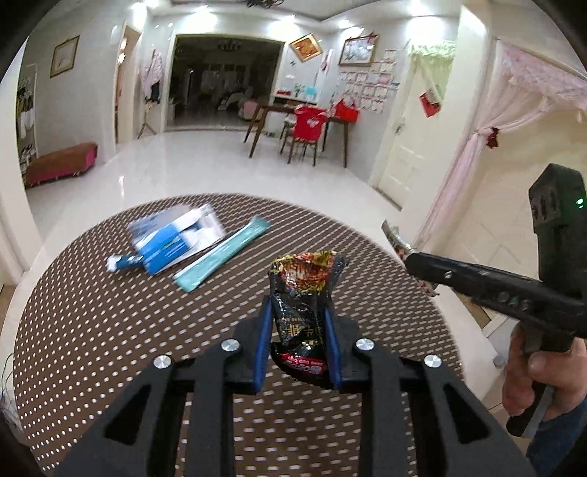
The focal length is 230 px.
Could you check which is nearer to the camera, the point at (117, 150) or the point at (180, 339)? The point at (180, 339).
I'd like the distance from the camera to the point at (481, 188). 132 cm.
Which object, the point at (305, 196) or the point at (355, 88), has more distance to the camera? The point at (355, 88).
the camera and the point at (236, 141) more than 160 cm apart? Yes.
